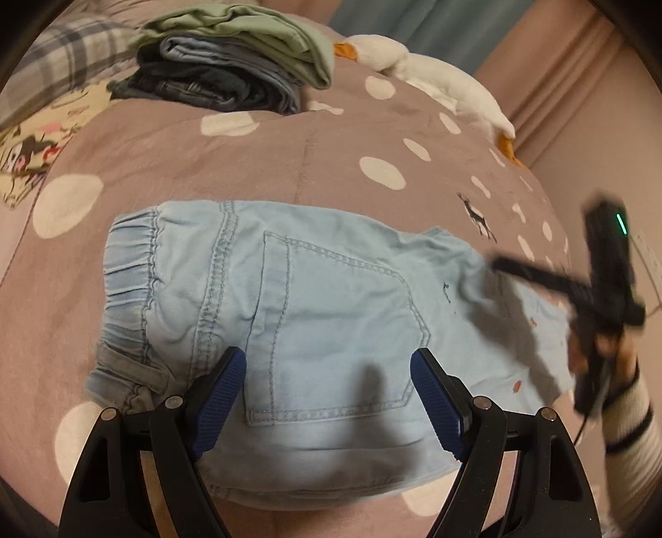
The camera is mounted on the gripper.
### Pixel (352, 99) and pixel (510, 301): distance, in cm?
approx. 45.5 cm

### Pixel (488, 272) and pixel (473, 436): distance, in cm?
approx. 24.3 cm

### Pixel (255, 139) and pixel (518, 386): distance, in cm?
approx. 38.5 cm

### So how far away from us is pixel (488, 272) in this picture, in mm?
approx. 251 mm

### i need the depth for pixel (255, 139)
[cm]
approx. 22.9 cm

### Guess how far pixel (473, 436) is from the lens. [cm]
approx. 5.8 cm

